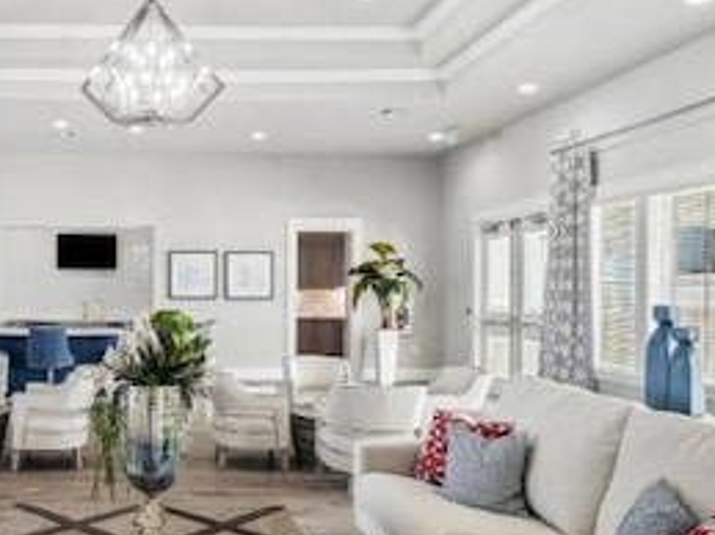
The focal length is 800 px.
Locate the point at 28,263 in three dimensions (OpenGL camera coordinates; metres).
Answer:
(-4.74, 0.08, -10.99)

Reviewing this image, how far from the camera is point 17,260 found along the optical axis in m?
10.9

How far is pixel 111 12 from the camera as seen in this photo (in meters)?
5.51

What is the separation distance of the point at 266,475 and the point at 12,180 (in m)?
4.96

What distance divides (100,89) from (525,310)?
497cm

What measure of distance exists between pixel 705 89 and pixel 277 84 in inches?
115

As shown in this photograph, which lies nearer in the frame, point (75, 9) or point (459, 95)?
point (75, 9)

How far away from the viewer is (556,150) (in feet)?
23.1

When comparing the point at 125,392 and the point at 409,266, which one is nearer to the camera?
the point at 125,392

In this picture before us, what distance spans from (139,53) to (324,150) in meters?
5.12

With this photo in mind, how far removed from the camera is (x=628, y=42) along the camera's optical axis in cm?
571

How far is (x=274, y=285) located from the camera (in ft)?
31.1

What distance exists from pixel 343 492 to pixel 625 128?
3184 millimetres

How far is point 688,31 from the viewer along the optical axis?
18.2ft

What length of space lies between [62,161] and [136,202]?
3.23 feet

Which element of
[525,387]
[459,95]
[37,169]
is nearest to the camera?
[525,387]

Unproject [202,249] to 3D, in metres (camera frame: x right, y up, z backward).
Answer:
(-1.80, 0.21, -9.23)

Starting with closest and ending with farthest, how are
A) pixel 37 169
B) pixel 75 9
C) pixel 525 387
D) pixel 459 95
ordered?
pixel 525 387 → pixel 75 9 → pixel 459 95 → pixel 37 169

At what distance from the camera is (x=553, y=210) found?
6.98 m

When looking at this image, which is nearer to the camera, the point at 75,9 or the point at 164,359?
the point at 164,359

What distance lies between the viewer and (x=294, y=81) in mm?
6728

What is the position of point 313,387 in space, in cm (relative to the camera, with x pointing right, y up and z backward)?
(-39, -100, -681)

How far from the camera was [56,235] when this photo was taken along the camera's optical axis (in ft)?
35.7
